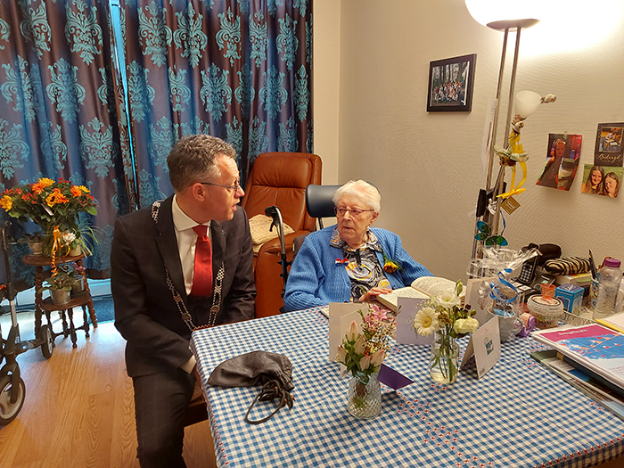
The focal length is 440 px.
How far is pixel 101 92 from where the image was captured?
324cm

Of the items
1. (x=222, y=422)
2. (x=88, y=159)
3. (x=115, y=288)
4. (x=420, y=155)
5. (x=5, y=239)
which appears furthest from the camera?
(x=88, y=159)

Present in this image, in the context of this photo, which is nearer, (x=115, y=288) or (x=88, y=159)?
(x=115, y=288)

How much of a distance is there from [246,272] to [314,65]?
234 centimetres

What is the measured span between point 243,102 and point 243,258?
82.8 inches

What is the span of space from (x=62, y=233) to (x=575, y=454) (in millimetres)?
2822

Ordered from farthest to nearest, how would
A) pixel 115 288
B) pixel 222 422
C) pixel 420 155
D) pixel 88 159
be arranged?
pixel 88 159, pixel 420 155, pixel 115 288, pixel 222 422

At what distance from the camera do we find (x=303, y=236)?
2.33 meters

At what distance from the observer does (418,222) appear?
109 inches

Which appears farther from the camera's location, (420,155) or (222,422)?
(420,155)

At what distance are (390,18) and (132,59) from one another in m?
1.87

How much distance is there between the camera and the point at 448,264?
98.8 inches

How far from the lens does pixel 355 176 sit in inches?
141

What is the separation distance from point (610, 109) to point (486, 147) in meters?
0.45

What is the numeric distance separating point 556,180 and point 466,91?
0.72 meters

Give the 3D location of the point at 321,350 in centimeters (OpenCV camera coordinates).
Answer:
(3, 34, 128)

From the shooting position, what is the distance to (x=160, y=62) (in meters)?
3.30

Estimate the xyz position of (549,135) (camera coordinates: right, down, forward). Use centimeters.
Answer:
(99, -41, 184)

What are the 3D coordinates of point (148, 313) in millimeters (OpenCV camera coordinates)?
(-641, 311, 1729)

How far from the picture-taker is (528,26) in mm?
1586

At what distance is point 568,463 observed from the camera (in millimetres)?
894

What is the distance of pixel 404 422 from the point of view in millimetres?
981

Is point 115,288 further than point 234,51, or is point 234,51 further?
point 234,51
